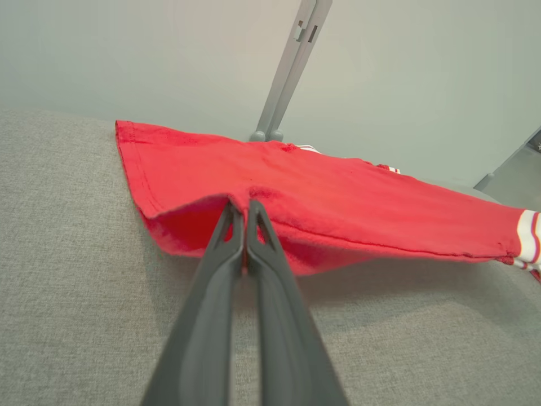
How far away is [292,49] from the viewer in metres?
0.581

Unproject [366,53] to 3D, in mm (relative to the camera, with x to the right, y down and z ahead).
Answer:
(218, -342, 641)

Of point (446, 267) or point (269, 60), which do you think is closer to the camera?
point (446, 267)

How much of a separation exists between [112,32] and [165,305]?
1.746 ft

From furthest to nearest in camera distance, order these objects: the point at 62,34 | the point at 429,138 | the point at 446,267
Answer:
the point at 429,138 → the point at 62,34 → the point at 446,267

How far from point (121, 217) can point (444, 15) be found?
0.787 m

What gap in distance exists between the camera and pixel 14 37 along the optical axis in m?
0.415

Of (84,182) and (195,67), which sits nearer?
(84,182)

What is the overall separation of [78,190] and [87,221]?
3.7cm

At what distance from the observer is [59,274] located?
0.519 ft

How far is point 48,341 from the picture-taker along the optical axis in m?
0.134

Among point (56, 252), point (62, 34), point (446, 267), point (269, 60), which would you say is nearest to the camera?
point (56, 252)

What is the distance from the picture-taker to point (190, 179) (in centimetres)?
26.8

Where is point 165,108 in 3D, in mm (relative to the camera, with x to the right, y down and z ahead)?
(-235, -215, 589)

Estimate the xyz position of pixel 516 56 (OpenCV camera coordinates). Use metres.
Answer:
(0.651, -0.389, 0.761)

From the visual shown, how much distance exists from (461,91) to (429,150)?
197 millimetres

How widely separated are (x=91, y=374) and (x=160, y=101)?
1.842 ft

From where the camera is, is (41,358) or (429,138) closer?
(41,358)

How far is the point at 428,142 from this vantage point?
90.6 cm

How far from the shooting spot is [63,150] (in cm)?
23.8

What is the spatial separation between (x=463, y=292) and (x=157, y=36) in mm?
609

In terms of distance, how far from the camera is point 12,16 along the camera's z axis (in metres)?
0.394

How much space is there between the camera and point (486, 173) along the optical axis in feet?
3.657
